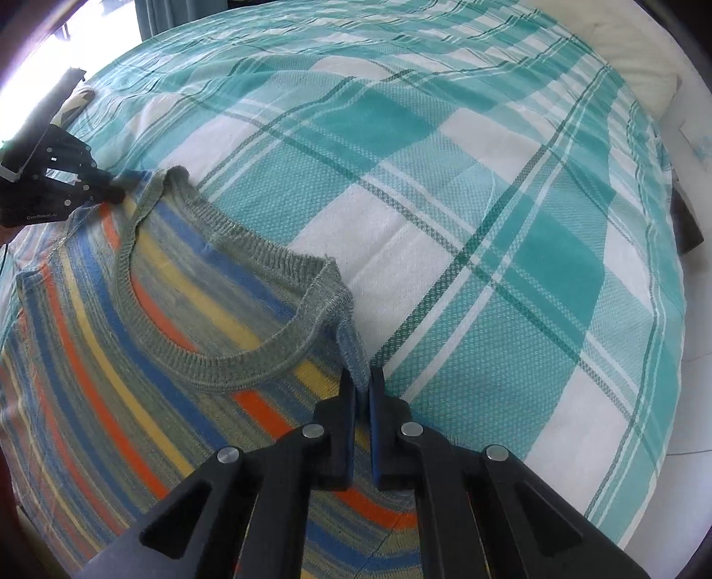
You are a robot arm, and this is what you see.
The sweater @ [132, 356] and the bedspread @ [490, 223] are 22.7 centimeters apart.
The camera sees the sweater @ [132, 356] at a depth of 11.5 centimeters.
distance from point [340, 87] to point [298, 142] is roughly 8.6 centimeters
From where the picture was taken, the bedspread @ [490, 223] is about 14.9 centimeters away.
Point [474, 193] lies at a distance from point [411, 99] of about 11.0 centimeters.
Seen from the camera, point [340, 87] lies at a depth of 18.4 centimeters.
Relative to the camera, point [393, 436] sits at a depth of 7.7 centimeters.
